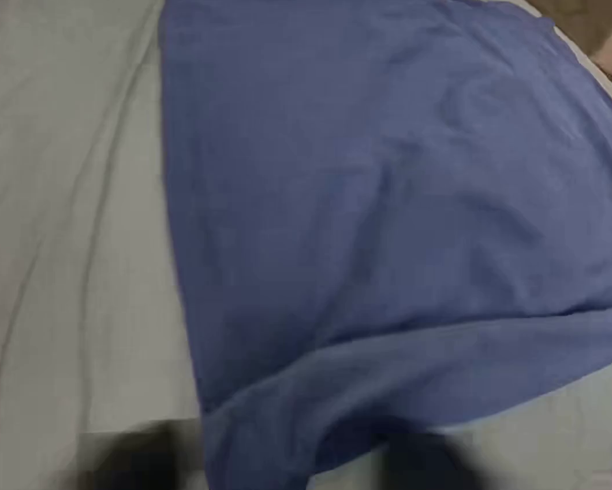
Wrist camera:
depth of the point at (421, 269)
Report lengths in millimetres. Roughly 144 mm.
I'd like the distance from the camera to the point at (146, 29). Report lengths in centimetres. The depth is 20.2 cm.
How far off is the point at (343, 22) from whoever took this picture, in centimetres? I'd estimate 23.7 cm.
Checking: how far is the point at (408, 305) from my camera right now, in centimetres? Looks like 13.6 cm.
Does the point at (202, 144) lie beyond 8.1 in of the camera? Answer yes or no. no
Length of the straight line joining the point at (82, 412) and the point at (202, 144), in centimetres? About 13.5 cm, straight-line.
